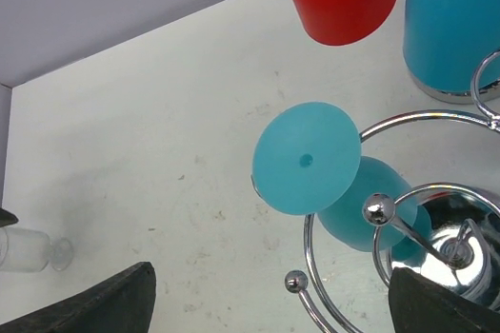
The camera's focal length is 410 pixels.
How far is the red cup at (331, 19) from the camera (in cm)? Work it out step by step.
Actual size ≈ 6.6 cm
Edge pixels: (301, 19), (385, 19)
Size in the image = 385 - 301 = 84 px
Distance = focal length · actual size / size in the image = 410 · 6.6 / 84 = 32.2 cm
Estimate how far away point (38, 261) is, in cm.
65.1
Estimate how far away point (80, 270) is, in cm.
68.3
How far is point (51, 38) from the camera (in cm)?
73.5
